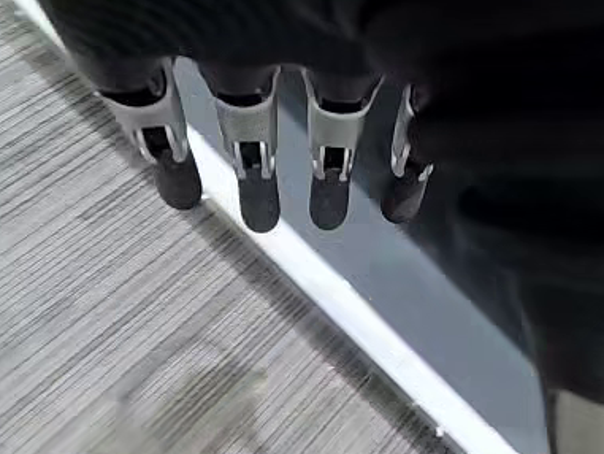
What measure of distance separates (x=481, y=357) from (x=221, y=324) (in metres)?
0.28

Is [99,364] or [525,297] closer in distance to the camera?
[525,297]

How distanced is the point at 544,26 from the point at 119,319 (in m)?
0.55

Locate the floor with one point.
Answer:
(2, 353)

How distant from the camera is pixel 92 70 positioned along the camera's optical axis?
0.10m

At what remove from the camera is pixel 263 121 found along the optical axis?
0.16 metres

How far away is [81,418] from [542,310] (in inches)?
21.25

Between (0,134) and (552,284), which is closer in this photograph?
(552,284)

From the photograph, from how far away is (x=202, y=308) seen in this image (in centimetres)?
56.0

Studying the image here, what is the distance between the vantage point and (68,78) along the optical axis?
0.65 m

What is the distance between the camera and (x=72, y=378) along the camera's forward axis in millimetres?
513

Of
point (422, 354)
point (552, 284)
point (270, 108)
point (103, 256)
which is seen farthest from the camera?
point (103, 256)

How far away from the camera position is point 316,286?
0.48 metres

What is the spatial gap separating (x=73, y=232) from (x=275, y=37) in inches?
21.98

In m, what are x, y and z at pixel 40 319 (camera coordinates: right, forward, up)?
(-0.275, 0.532, -0.099)

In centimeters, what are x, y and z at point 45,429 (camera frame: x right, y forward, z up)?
(-25.8, 49.1, -20.4)

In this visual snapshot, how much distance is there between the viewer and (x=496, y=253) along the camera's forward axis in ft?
0.20

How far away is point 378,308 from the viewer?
0.48 meters
